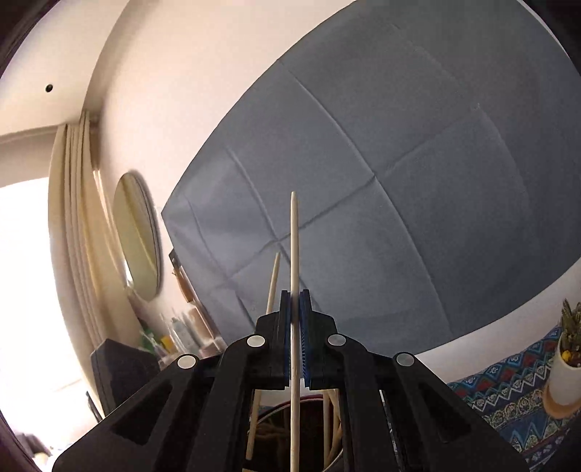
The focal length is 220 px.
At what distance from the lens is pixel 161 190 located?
0.628 metres

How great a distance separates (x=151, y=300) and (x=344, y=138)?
3.286 ft

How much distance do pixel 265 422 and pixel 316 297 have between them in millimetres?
265

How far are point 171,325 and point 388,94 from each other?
2.940ft

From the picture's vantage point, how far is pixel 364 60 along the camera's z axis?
0.836 ft

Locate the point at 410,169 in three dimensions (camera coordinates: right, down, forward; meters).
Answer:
(0.171, -0.103, 0.269)

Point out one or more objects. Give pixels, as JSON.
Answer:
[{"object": "small potted cactus", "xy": [568, 359]}, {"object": "oval wall mirror", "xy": [138, 236]}]

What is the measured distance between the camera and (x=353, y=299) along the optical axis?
360 millimetres

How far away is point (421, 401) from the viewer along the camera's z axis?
4.5 cm

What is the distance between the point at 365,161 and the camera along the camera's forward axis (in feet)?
0.996

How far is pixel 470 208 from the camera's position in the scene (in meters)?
0.232

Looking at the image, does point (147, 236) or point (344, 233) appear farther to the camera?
point (147, 236)

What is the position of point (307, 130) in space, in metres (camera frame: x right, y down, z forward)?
(0.030, -0.187, 0.339)

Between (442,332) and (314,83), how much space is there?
470mm

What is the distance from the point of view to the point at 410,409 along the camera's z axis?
0.044 meters

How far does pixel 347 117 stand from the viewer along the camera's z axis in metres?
0.299

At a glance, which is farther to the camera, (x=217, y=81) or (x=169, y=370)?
(x=217, y=81)

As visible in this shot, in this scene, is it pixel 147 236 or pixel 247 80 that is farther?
pixel 147 236
